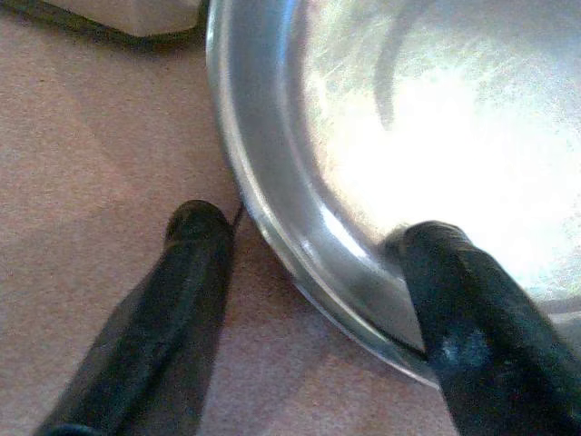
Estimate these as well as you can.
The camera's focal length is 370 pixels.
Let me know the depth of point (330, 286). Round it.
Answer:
9 cm
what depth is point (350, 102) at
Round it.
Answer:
11 cm
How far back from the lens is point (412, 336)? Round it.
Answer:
9 cm
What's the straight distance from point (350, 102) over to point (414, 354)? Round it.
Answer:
7 cm
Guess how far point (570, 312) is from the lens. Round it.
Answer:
11 cm
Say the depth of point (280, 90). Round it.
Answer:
11 cm
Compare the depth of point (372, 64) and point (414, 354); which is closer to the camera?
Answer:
Point (414, 354)
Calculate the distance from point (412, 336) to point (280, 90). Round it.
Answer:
8 cm
